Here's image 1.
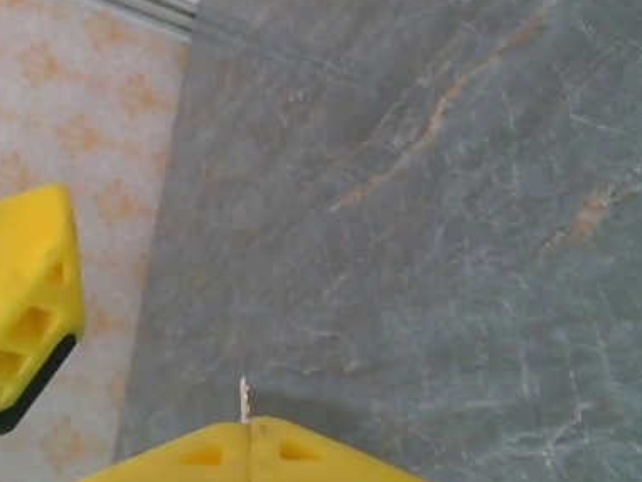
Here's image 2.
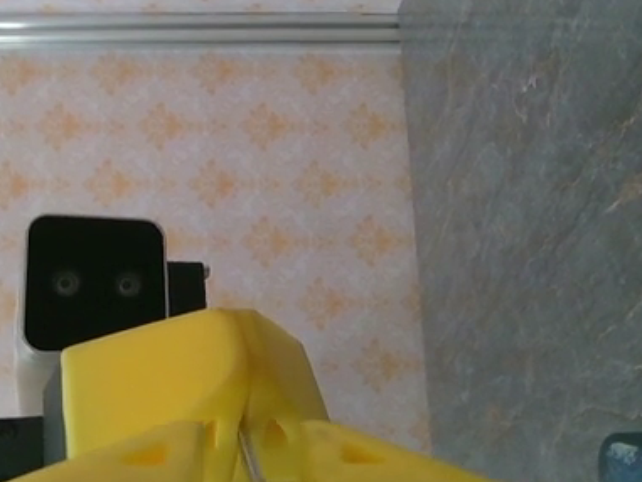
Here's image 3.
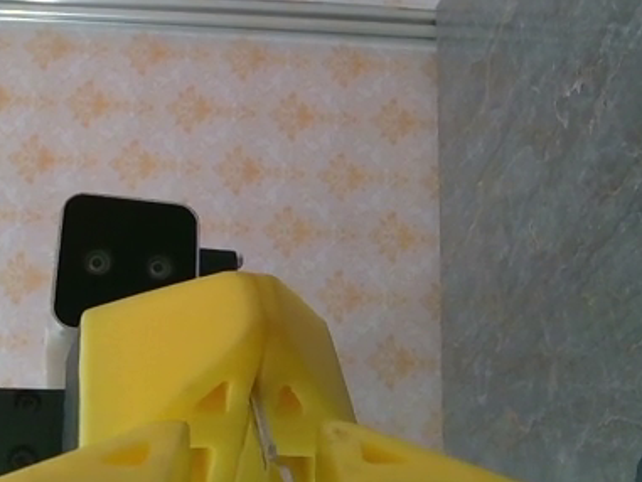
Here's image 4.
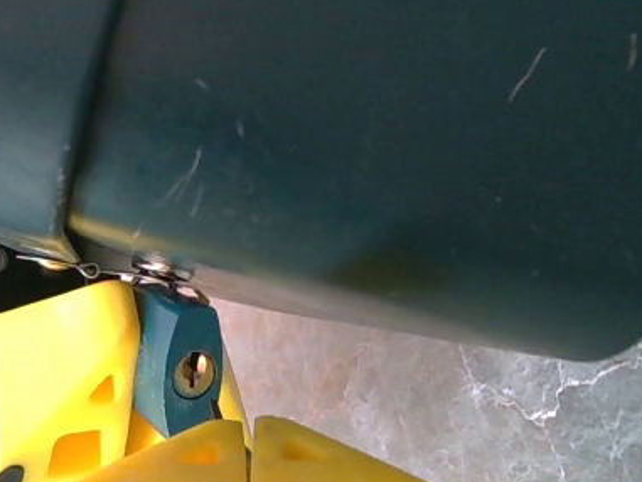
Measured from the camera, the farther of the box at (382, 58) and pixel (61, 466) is pixel (61, 466).
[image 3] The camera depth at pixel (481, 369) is 579 mm.
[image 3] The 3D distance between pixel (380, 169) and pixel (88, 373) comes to 704 mm.
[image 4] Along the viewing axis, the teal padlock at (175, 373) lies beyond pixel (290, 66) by 57 mm.
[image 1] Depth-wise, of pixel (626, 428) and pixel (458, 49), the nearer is pixel (626, 428).
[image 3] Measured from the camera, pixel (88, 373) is 107 mm away.
